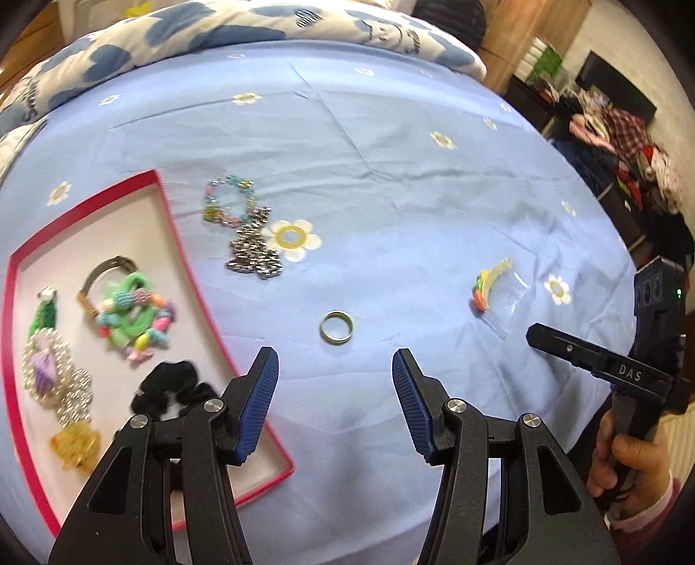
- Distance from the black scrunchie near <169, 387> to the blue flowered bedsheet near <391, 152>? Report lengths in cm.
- 35.4 centimeters
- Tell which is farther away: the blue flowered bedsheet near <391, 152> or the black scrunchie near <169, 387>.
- the blue flowered bedsheet
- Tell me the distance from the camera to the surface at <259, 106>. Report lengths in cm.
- 32.9 centimeters
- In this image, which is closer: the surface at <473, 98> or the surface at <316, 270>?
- the surface at <316, 270>
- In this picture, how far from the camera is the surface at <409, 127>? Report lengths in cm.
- 37.8 centimeters
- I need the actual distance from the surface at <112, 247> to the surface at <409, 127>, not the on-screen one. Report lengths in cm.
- 44.6 centimeters
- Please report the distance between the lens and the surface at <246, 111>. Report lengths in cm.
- 31.7 centimeters
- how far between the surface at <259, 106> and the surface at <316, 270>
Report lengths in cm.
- 30.3 centimeters
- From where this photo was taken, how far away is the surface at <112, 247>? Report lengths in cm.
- 18.1 centimeters
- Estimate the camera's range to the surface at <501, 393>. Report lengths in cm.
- 17.9 centimeters
